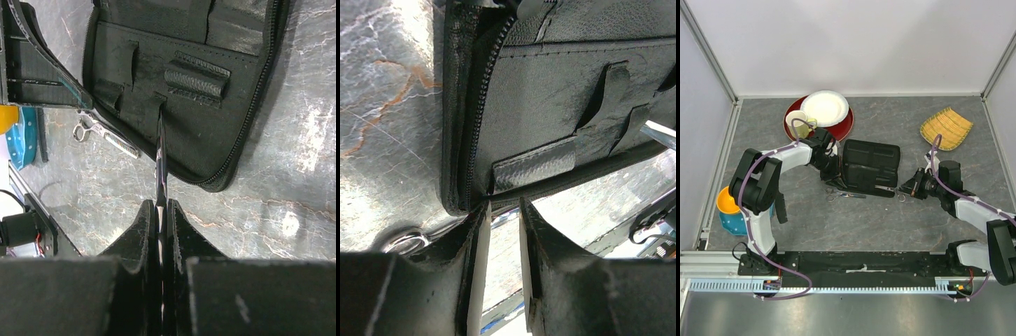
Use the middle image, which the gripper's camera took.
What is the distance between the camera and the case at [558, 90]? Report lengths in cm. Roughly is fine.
12 centimetres

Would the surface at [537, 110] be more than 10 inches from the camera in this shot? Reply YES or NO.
NO

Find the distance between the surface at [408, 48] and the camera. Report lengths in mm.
82 millimetres

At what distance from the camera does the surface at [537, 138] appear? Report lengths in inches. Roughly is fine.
5 inches

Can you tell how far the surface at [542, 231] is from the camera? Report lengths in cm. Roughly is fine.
10 centimetres

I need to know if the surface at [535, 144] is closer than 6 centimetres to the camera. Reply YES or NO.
NO

